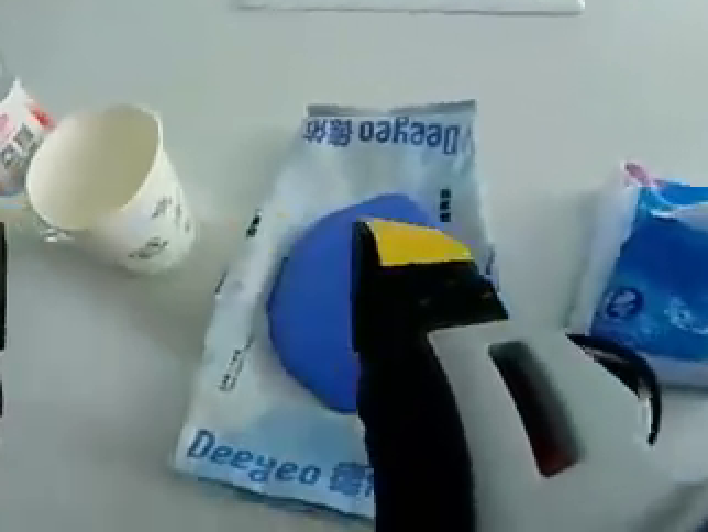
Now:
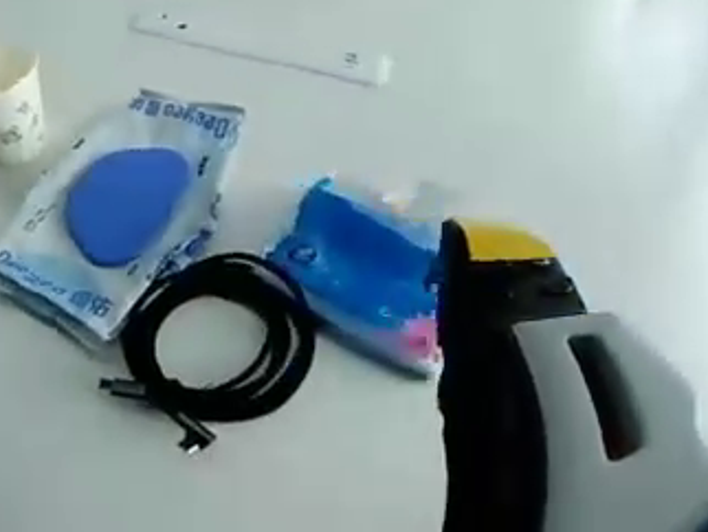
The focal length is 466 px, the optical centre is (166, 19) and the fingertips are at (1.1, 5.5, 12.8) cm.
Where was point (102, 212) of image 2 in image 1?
[328, 326]
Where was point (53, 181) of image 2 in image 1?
[238, 299]
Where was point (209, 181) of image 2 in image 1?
[468, 229]
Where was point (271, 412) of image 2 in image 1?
out of view
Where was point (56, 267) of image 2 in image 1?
[290, 433]
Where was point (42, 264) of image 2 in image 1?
[268, 436]
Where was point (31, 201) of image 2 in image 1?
[216, 342]
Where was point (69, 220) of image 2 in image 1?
[281, 351]
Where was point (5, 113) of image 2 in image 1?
[136, 227]
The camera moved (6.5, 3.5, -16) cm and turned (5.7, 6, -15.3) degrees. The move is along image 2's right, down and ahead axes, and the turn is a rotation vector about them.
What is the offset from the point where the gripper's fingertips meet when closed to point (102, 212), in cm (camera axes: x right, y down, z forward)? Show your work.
In image 1: (328, 326)
Lens distortion: too large to triangulate
Depth by eye ≈ 32.5 cm
Right of the camera ≈ -4.8 cm
Down from the camera ≈ 14.4 cm
From the fingertips = (right, down, depth) − fingertips = (-4.8, 14.4, 32.5) − (1.1, 5.5, 12.8) = (-5.9, 8.9, 19.7) cm
If I closed now, would that point be between the fingertips? no
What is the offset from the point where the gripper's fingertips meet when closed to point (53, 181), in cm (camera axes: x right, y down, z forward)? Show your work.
In image 1: (238, 299)
Lens distortion: too large to triangulate
Depth by eye ≈ 35.2 cm
Right of the camera ≈ -9.1 cm
Down from the camera ≈ 13.1 cm
From the fingertips = (right, down, depth) − fingertips = (-9.1, 13.1, 35.2) − (1.1, 5.5, 12.8) = (-10.2, 7.6, 22.4) cm
If I closed now, would that point be between the fingertips? no
